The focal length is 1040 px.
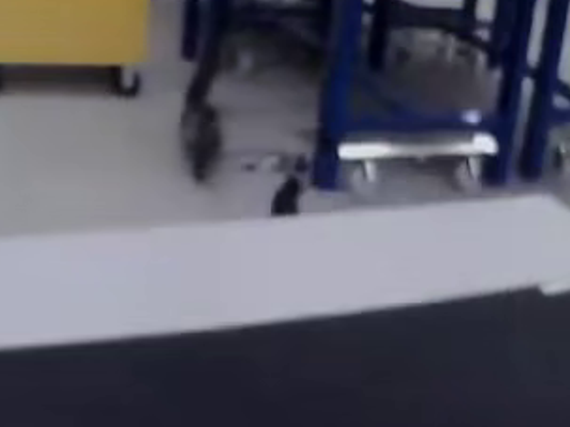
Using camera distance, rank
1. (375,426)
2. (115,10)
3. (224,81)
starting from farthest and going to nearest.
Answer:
(224,81)
(115,10)
(375,426)

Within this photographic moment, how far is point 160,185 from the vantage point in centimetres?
345.1

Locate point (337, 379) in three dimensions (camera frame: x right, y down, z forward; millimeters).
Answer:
(47, 146, 908)

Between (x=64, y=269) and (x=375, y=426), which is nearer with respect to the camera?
(x=375, y=426)

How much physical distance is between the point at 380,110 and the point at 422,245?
9.585 feet

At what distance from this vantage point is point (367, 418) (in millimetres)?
855

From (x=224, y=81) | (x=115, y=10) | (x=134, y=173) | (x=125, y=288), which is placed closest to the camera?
(x=125, y=288)

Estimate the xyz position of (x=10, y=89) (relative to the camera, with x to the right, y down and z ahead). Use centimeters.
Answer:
(-112.9, -50.8, 415.1)

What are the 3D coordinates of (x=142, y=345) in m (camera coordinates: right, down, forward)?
(-0.127, 0.119, 0.922)

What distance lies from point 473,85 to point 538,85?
3.604ft

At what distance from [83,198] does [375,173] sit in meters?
1.078

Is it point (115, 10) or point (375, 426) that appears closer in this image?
point (375, 426)

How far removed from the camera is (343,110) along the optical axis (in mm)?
3469

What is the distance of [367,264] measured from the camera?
1.144 metres

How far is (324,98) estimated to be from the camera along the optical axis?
3.478m

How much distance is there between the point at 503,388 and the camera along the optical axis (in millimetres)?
922

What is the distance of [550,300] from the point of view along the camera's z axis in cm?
109.7

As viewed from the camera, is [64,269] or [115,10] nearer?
[64,269]

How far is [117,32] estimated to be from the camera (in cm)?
403.6

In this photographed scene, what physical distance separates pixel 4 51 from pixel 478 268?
318.8 centimetres

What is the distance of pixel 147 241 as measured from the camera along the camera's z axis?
1.131 metres

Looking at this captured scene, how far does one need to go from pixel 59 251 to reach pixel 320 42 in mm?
3525

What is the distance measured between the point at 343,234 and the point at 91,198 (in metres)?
2.169
